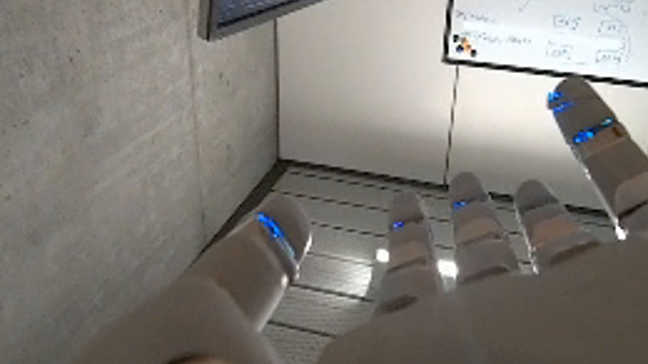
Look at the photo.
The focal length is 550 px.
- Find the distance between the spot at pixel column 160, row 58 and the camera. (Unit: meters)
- 1.806 meters
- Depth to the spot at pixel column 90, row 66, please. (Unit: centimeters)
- 150.6 centimeters
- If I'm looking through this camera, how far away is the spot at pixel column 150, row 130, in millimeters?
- 1820 millimeters
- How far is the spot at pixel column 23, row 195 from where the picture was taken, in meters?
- 1.369 meters
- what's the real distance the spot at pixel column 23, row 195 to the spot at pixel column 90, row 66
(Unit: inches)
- 13.9 inches
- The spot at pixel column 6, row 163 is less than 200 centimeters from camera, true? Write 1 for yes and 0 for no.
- 1
